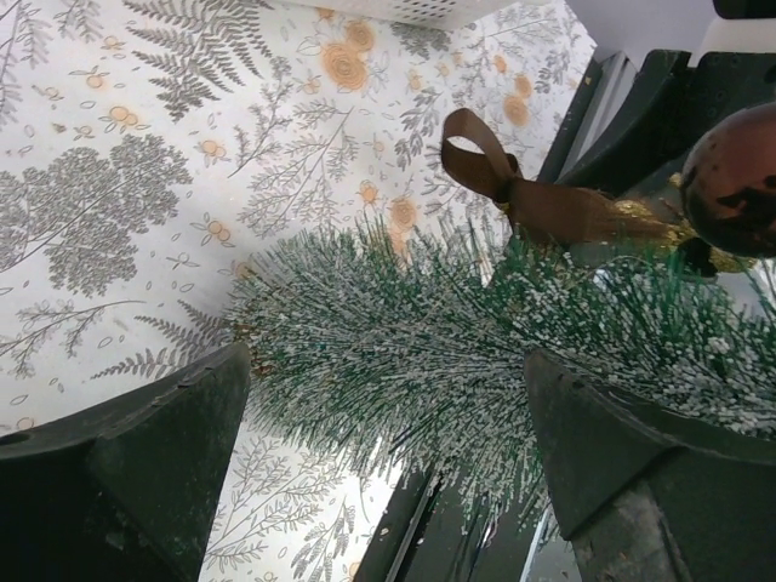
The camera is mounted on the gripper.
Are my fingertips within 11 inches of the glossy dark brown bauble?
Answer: yes
